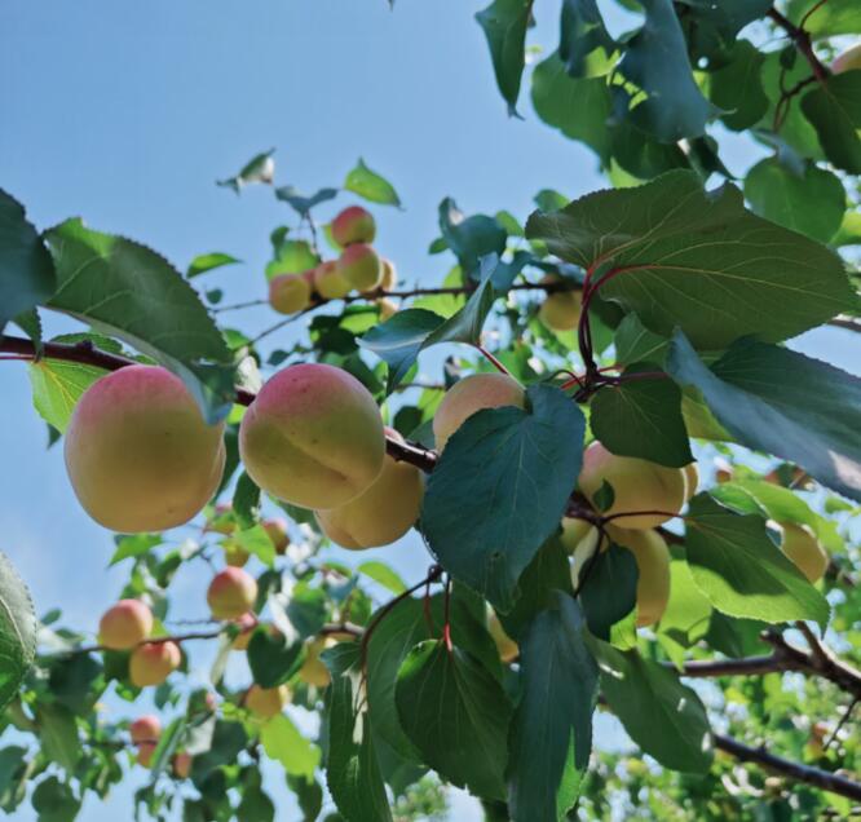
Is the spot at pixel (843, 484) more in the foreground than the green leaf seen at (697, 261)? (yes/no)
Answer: Yes.
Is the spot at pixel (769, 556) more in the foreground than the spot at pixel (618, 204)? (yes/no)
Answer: No.
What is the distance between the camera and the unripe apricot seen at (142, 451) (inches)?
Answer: Approx. 13.4 in.
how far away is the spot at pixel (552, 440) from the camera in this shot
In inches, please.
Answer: Approx. 13.3 in.
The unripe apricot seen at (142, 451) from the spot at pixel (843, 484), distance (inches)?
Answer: Approx. 6.8 in.
